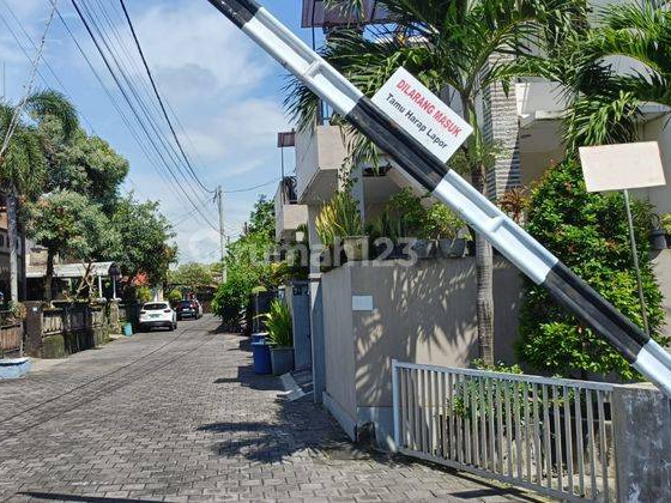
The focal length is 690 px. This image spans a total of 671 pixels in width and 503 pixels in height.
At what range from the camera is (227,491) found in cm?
630

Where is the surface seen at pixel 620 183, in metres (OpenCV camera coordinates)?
(1.98, -0.47, 4.93)

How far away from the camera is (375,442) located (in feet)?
25.2

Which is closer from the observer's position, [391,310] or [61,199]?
[391,310]

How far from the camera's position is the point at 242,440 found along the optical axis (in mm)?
8596

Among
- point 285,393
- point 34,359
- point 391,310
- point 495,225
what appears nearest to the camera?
point 495,225

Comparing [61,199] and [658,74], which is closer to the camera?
[658,74]

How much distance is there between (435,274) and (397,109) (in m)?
3.94

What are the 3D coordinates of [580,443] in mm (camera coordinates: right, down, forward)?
(1861, 1463, 5374)

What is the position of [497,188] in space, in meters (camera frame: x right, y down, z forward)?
(2.61, -1.01, 11.31)

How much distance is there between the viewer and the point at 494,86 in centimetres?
1135

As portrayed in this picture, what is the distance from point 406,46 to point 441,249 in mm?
2247

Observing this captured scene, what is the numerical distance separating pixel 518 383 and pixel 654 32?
11.0 ft

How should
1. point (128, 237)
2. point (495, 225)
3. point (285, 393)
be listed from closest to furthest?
1. point (495, 225)
2. point (285, 393)
3. point (128, 237)

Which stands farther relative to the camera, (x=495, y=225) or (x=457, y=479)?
(x=457, y=479)

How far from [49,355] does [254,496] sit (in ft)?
57.5

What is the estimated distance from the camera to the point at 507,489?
20.2 feet

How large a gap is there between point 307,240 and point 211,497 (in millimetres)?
11552

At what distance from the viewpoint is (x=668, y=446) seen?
407 cm

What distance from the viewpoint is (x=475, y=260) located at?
7.82m

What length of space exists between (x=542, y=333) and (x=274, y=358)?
8929 millimetres

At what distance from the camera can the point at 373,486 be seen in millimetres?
6359

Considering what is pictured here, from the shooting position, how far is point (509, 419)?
6.01m
